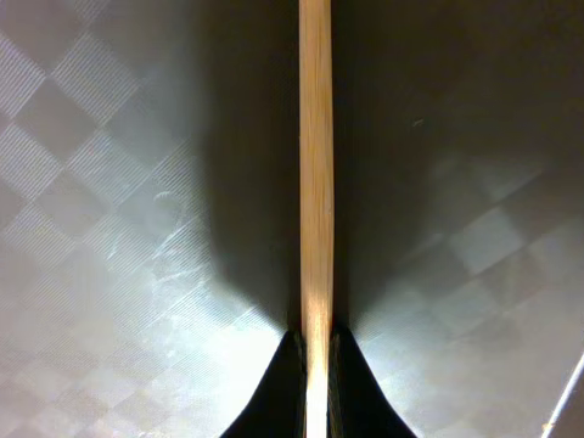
Looking through the camera, pixel (577, 232) is about 8.0 centimetres away.
From the viewpoint of this photo, pixel (314, 99) is 7.3 centimetres away.
Relative to the camera, pixel (529, 297) sits at a depth of 8.8 centimetres.
Between pixel (420, 369) and pixel (414, 155), the one lying at greater depth is pixel (420, 369).
Pixel (464, 251) sits 8.4 centimetres from the camera.
The z-distance from the camera to pixel (501, 262) is 8.5 centimetres.
